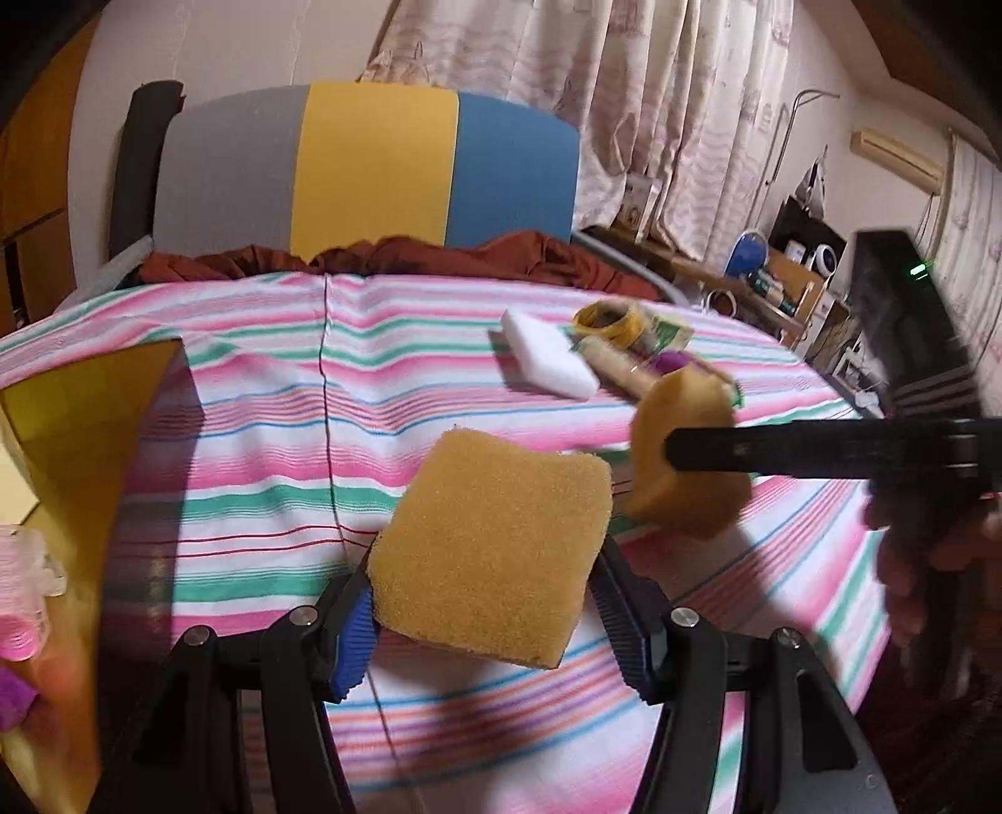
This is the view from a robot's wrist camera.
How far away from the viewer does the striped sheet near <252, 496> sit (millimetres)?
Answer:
Around 160 millimetres.
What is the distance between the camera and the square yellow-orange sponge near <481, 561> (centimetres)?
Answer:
Around 10.5 centimetres.
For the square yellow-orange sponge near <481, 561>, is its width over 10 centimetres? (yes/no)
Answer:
No.
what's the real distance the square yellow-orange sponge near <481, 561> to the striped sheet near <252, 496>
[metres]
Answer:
Around 0.127 metres.
